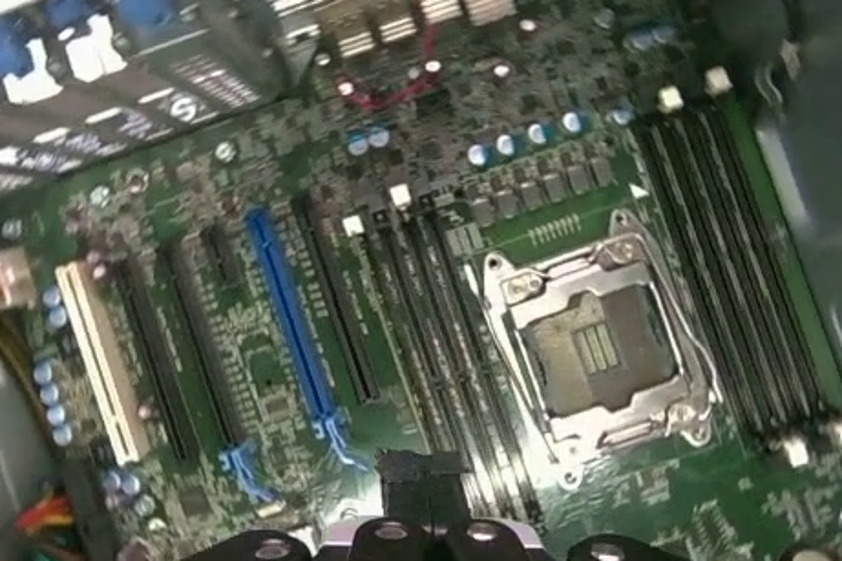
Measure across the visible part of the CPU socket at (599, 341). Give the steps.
Real size ≈ 8.2 cm
Endpoints: (570, 253), (634, 444)
Size in pixels = √((634 - 570)² + (444 - 253)²) = 201 px
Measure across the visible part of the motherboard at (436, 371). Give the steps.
Real size ≈ 31.1 cm
Endpoints: (93, 489), (793, 249)
Size in pixels = √((793 - 93)² + (489 - 249)²) = 740 px
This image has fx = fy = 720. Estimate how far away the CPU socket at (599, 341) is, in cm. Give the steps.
Distance = focal length × real size / size in pixels = 720 × 8.2 / 201 = 29.4 cm
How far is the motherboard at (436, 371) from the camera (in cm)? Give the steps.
Distance = focal length × real size / size in pixels = 720 × 31.1 / 740 = 30.3 cm
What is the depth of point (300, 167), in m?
0.31
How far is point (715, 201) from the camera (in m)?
0.30
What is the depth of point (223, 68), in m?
0.24
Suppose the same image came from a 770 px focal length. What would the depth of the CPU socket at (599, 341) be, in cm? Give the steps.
Distance = focal length × real size / size in pixels = 770 × 8.2 / 201 = 31.4 cm
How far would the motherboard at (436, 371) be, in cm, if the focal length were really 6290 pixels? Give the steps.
Distance = focal length × real size / size in pixels = 6290 × 31.1 / 740 = 264.4 cm
